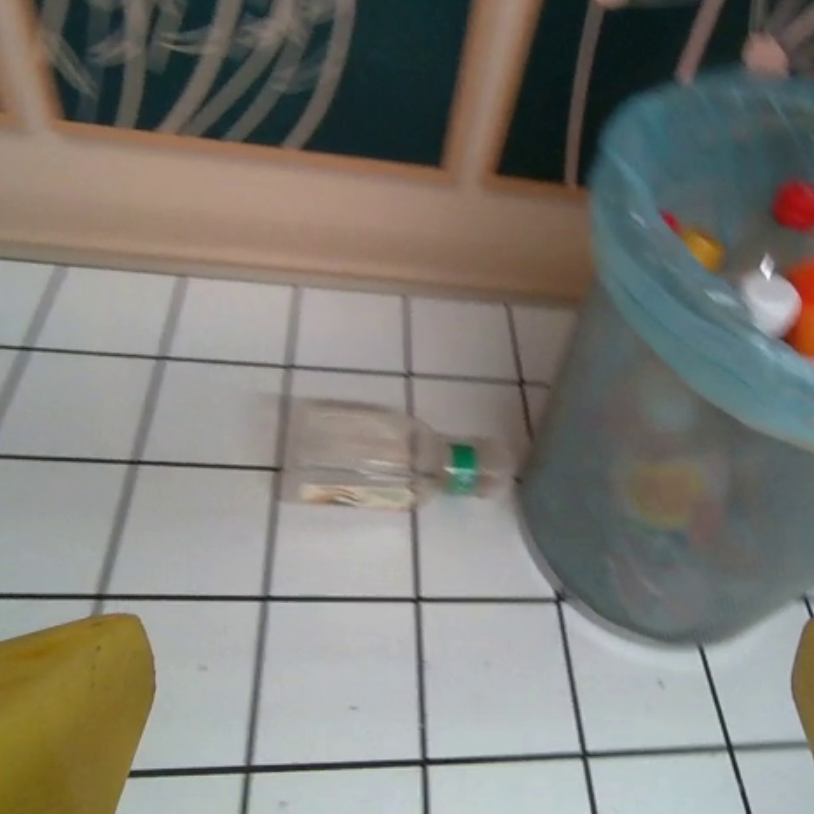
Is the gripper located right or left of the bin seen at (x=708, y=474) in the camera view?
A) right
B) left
B
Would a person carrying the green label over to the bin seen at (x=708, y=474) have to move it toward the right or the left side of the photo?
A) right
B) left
A
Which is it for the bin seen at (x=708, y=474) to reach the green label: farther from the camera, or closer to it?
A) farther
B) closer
A
